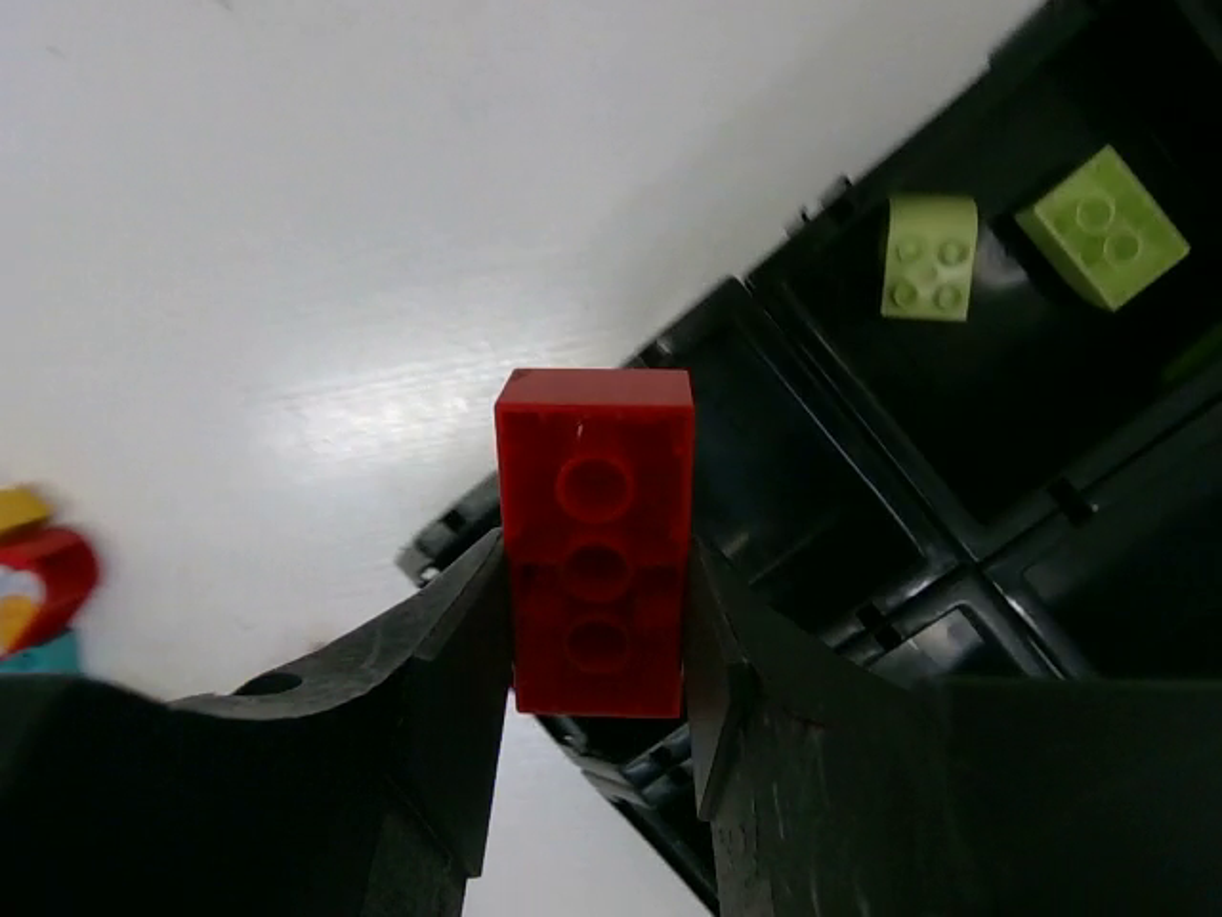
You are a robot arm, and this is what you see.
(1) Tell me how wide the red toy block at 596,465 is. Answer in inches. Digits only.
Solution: 1.3
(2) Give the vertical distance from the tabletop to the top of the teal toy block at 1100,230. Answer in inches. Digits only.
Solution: 1.1
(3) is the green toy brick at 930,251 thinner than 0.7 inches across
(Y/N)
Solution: N
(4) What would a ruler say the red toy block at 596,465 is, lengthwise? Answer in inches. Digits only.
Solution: 2.6
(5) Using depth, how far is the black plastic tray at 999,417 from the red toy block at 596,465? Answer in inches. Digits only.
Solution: 9.2
